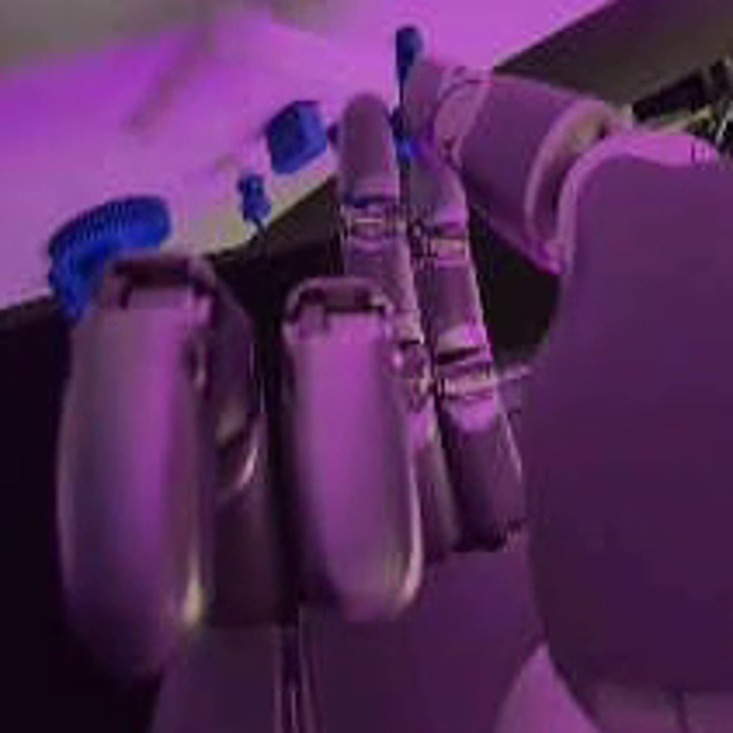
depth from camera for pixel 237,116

That's 17.3 cm.

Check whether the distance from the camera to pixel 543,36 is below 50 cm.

yep

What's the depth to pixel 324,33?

13.9 cm, roughly.

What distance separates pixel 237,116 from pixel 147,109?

Just about 3.8 cm.

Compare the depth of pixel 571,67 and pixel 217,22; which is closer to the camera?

Pixel 217,22 is closest.

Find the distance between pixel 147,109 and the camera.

Approximately 14.6 cm.

